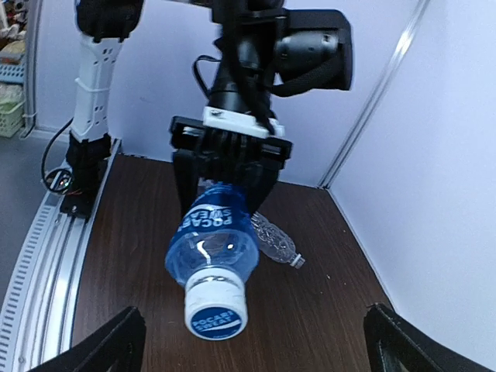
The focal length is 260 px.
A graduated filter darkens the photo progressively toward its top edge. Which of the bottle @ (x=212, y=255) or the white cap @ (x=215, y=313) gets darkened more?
The bottle
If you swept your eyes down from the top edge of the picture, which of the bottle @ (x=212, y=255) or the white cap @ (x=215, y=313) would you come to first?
The bottle
